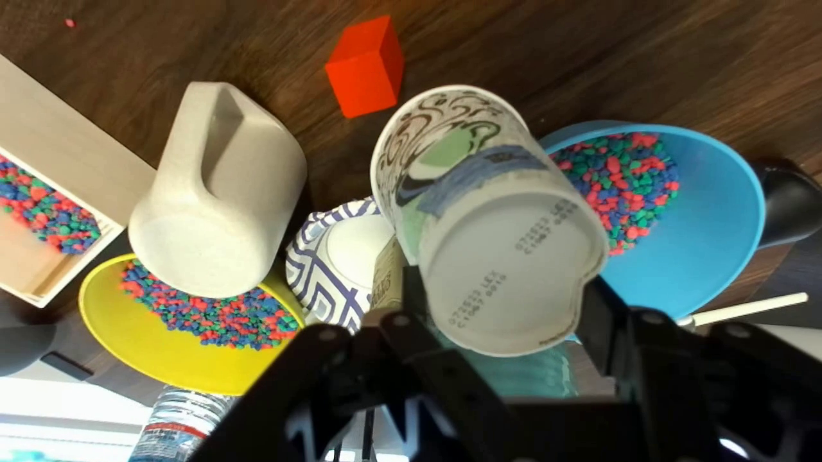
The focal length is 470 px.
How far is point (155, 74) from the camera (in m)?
0.307
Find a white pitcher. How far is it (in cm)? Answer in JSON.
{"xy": [215, 209], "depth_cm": 25.0}
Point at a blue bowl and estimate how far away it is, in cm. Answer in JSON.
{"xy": [683, 264], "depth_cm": 32.8}
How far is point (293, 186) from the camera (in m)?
0.316
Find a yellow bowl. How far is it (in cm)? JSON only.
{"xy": [203, 367], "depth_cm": 44.1}
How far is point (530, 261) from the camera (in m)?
0.153
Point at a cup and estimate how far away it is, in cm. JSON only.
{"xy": [501, 233], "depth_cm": 14.8}
